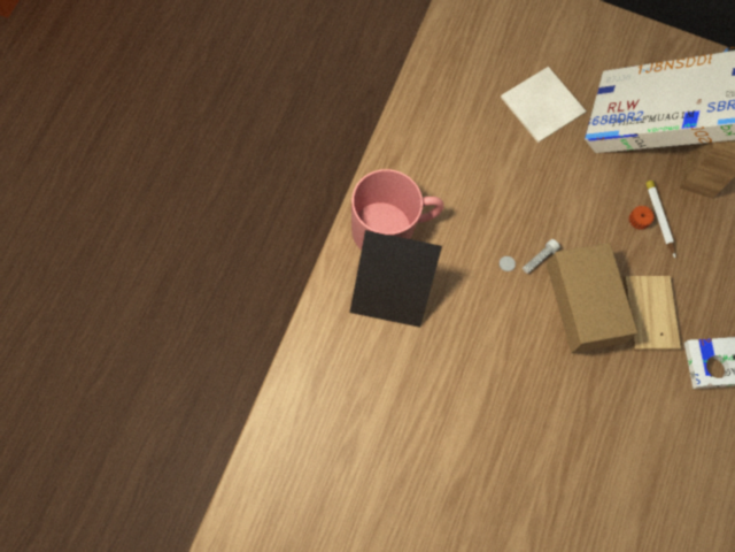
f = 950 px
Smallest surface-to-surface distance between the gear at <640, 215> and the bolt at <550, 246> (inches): 4
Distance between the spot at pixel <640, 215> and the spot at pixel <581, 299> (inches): 6
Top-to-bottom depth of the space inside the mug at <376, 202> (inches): 3
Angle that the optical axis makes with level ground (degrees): 70
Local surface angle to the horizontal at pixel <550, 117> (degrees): 0
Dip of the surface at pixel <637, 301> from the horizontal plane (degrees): 0
